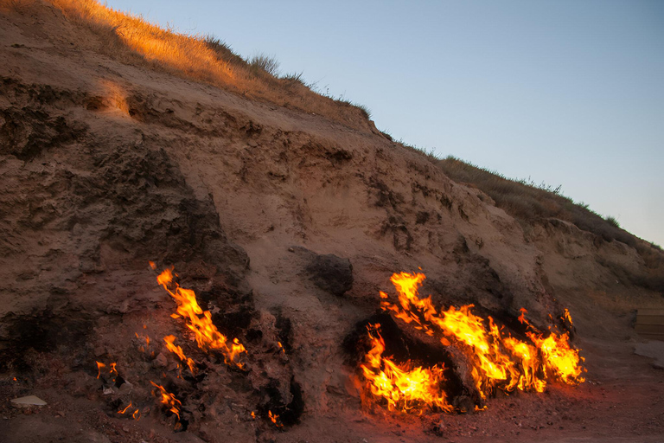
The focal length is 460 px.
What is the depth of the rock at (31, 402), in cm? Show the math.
Edge pixels: (10, 402), (45, 401)
Real span ≈ 27.4 cm
Apparent span = √((45 − 10)² + (402 − 401)²) = 35 px
Depth = focal length × real span / apparent span = 460 × 27.4 / 35 = 360.1 cm
